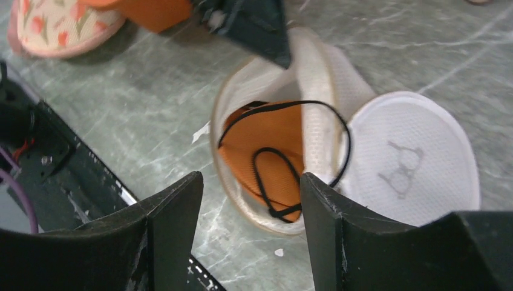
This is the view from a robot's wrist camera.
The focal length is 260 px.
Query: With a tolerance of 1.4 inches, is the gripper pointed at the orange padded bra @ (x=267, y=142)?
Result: No.
